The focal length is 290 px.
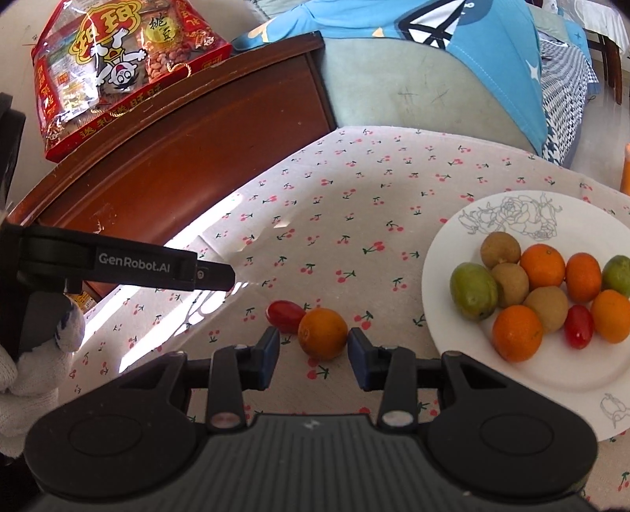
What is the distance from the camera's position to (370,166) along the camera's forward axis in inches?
12.96

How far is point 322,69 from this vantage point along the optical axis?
1.281 feet

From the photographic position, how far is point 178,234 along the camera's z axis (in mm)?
352

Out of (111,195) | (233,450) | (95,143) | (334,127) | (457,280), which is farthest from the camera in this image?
(334,127)

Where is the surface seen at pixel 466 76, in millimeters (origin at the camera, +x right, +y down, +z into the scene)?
(172, -209, 239)

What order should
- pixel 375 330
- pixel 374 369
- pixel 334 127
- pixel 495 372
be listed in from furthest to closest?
pixel 334 127, pixel 375 330, pixel 374 369, pixel 495 372

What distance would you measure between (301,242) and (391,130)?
234 millimetres

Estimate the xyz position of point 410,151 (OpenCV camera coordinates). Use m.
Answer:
(0.124, -0.142, 0.329)

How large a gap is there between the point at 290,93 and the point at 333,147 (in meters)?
0.107

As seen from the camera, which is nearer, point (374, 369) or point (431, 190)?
point (374, 369)

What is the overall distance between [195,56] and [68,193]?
13.85 inches

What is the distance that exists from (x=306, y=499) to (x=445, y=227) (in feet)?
0.682

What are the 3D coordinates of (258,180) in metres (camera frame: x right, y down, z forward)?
(-0.069, -0.114, 0.379)

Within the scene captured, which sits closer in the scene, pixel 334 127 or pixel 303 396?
pixel 303 396

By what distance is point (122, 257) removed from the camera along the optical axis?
4.20 inches

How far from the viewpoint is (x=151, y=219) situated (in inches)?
13.06

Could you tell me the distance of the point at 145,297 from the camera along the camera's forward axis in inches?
11.20

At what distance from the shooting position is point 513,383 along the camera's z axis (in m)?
0.061

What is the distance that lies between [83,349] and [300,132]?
1.395 ft

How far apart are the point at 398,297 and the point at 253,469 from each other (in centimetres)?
16.7

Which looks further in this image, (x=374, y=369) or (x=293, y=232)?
(x=293, y=232)

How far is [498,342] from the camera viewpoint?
0.416 feet

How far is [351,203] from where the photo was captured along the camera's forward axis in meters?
0.284
